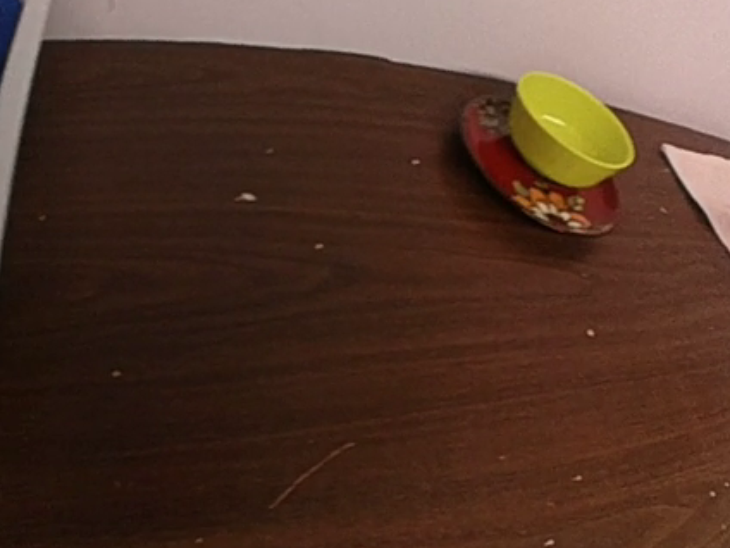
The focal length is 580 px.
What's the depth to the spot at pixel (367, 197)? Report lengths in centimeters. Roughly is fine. 39 cm.
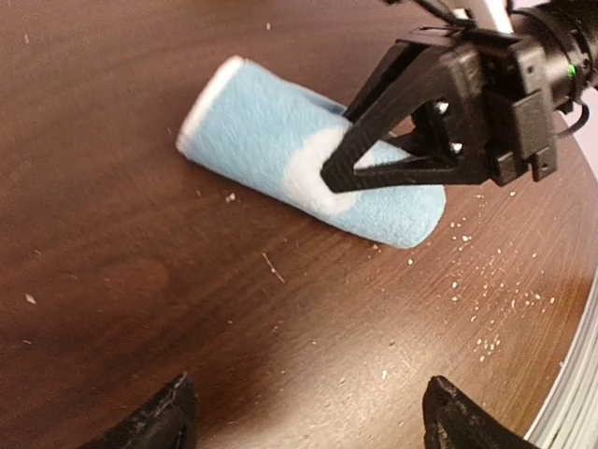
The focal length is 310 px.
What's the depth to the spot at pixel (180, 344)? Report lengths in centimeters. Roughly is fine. 14 cm.
